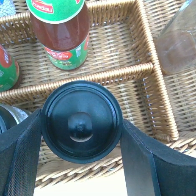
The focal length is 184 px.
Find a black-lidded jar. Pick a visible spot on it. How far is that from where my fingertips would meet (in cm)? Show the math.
Where the fingertips would meet: pixel (86, 121), depth: about 14.9 cm
Black-lidded jar: pixel (81, 120), depth: about 11.2 cm
Ahead = object depth - fingertip depth = 11.2 - 14.9 = -3.7 cm
Right of the fingertips: about -0.3 cm
Down from the fingertips: about -0.5 cm
Straight-line distance = sqrt(ahead^2 + right^2 + down^2) = sqrt((-3.7)^2 + (-0.3)^2 + (-0.5)^2) = 3.7 cm
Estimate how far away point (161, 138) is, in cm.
21.9
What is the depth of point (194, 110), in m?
0.25
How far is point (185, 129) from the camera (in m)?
0.25
